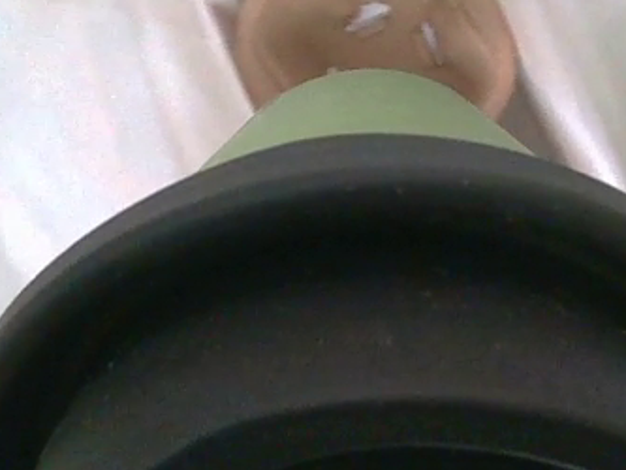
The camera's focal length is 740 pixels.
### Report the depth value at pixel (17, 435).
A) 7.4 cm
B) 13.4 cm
A

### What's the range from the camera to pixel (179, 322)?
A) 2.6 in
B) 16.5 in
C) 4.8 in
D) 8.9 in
A

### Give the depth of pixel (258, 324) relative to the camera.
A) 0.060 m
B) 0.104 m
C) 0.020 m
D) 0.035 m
A

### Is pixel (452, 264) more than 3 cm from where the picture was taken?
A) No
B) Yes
B

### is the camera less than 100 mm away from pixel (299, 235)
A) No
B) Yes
B

